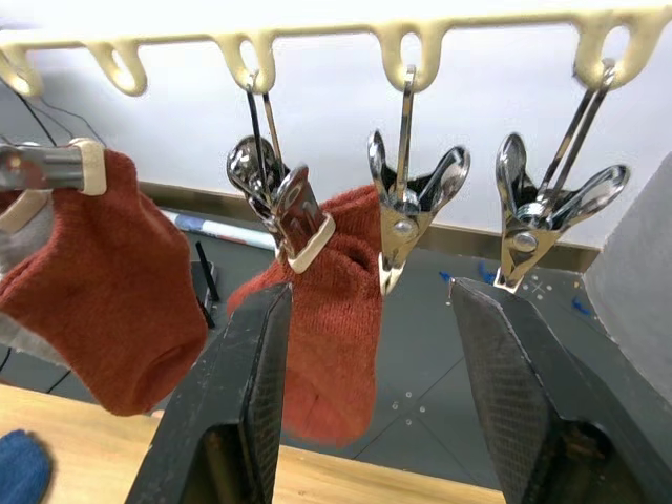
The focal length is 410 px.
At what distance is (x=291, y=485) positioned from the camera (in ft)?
0.85

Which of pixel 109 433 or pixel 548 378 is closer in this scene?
pixel 548 378

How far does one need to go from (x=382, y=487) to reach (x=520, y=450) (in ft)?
0.72

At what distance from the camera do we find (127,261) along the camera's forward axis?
0.701 ft

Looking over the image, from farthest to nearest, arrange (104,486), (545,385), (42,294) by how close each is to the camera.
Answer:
1. (104,486)
2. (42,294)
3. (545,385)

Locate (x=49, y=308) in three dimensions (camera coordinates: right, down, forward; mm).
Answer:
(-133, 25, 187)

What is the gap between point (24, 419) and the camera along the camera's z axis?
0.981 feet

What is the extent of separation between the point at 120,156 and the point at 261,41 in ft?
0.35

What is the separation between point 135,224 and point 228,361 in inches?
6.58

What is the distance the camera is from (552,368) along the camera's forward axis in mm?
65

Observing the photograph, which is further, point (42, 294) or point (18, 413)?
point (18, 413)

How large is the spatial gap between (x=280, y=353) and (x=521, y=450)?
0.151 ft

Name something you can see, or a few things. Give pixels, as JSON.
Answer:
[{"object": "metal clip", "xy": [289, 210]}]

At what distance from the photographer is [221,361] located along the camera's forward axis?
0.224 feet

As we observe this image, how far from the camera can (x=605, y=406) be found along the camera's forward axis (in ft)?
0.20

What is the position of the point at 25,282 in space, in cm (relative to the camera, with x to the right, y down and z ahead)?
(-13.4, 1.2, 17.3)

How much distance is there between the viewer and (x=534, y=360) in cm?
6.6

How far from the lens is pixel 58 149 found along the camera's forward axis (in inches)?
6.66
